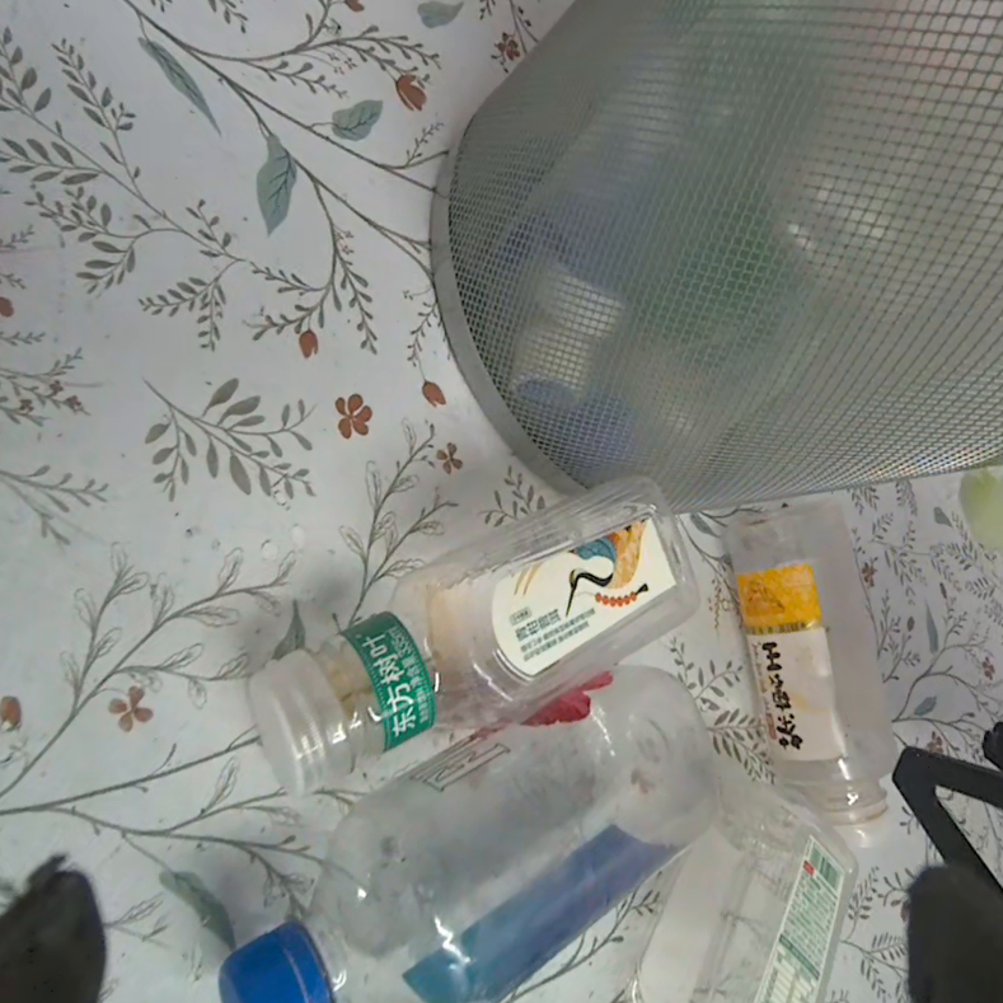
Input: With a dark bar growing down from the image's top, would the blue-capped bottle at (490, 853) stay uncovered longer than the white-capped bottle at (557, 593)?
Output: Yes
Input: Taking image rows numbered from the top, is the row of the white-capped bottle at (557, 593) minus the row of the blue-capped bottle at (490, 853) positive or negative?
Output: Negative
